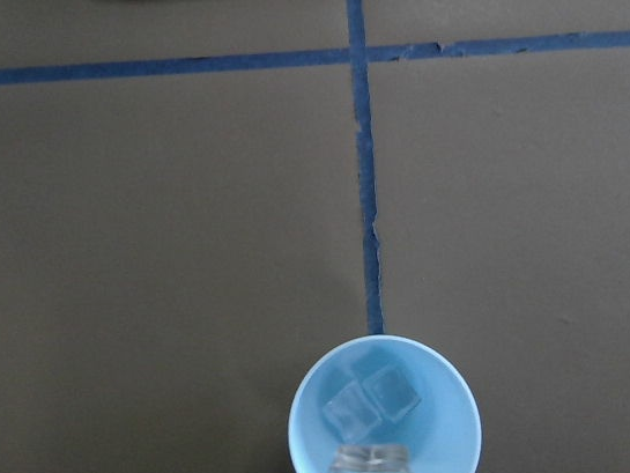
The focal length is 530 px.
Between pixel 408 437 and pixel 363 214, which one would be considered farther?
pixel 363 214

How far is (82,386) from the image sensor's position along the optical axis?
0.302 m

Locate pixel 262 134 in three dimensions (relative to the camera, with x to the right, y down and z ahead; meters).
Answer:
(-0.030, -0.060, 0.313)

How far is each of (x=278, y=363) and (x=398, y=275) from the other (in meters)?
0.084

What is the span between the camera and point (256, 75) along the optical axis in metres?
0.317

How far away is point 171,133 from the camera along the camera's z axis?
31.5 centimetres

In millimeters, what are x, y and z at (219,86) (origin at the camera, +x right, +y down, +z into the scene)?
(-57, -89, 317)

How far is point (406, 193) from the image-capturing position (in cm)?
30.7

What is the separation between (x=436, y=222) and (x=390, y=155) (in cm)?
4.7

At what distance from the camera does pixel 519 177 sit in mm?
307

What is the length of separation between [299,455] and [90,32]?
268 millimetres

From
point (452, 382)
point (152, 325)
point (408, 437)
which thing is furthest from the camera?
point (152, 325)

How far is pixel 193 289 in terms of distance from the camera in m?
0.305

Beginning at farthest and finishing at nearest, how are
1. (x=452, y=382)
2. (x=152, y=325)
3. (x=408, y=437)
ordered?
(x=152, y=325)
(x=408, y=437)
(x=452, y=382)

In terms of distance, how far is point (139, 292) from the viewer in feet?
1.005

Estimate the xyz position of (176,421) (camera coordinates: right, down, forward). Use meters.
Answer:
(-0.077, 0.102, 0.298)

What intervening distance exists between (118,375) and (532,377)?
0.756 feet

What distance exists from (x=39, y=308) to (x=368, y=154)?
8.16 inches

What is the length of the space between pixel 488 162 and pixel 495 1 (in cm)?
9.9

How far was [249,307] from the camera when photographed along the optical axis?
0.304 m

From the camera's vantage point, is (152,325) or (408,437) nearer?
(408,437)

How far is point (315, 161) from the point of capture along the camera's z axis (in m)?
0.311

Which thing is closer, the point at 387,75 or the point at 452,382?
the point at 452,382
